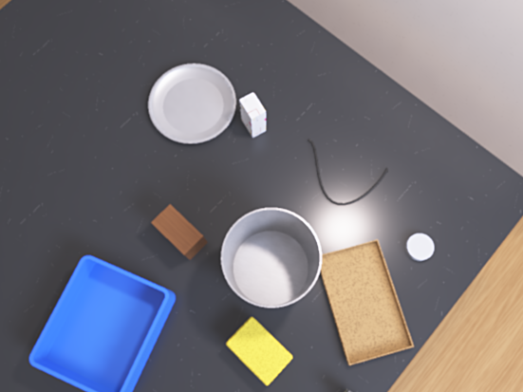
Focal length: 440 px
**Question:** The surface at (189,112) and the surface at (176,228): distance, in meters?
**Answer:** 0.226

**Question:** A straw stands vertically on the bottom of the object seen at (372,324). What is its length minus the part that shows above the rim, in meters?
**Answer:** 0.013

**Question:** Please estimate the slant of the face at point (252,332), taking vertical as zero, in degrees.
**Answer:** 90

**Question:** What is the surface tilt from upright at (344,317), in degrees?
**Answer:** 90

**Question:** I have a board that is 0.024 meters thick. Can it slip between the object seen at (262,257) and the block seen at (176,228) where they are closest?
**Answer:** yes

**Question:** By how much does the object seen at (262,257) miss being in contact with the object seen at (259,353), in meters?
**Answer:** 0.020

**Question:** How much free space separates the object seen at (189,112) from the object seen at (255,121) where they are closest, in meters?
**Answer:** 0.014

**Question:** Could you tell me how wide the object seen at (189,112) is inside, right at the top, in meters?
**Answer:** 0.146

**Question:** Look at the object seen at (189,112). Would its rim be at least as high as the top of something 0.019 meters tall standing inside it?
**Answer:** no

